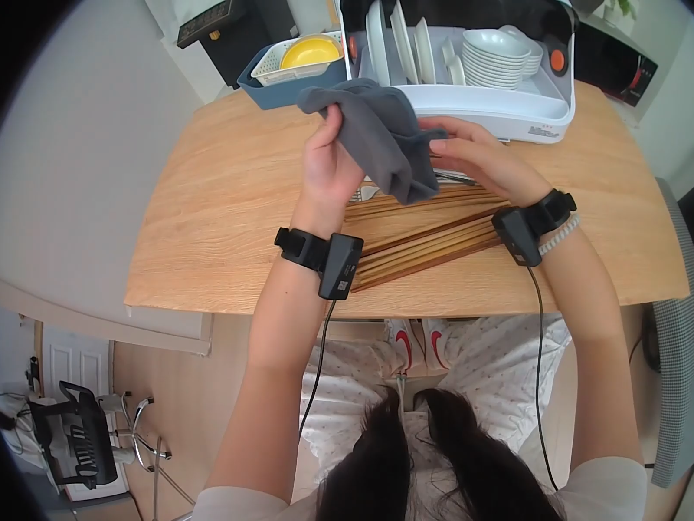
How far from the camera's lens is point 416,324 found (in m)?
0.834

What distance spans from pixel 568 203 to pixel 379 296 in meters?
0.245

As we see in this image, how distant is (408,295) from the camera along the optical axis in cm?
30.5

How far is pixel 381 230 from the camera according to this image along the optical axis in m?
0.338

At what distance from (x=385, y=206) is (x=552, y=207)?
211 mm

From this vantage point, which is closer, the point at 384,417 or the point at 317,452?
the point at 384,417

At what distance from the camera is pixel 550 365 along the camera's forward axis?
0.369 meters

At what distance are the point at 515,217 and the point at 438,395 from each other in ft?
1.188

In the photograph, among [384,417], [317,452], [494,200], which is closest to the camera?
[494,200]

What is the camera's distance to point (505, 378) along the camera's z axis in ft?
1.270

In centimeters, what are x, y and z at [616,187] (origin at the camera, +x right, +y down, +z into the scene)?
(44.7, -14.1, 26.2)

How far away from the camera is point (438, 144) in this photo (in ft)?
0.719

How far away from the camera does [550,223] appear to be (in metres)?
0.212

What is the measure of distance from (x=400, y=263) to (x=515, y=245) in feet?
0.447

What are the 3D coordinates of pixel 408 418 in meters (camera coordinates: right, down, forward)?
(0.106, 0.287, 0.416)

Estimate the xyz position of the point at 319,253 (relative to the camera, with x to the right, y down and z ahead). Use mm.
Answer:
(-29, -8, 285)

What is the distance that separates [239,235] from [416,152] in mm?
293

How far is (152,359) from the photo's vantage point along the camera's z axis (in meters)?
1.385

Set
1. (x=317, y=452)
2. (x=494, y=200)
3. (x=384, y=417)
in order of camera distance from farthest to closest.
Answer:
(x=317, y=452) → (x=384, y=417) → (x=494, y=200)

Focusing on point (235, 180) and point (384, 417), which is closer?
point (384, 417)

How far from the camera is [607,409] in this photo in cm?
13.3

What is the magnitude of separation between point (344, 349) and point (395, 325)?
0.643ft
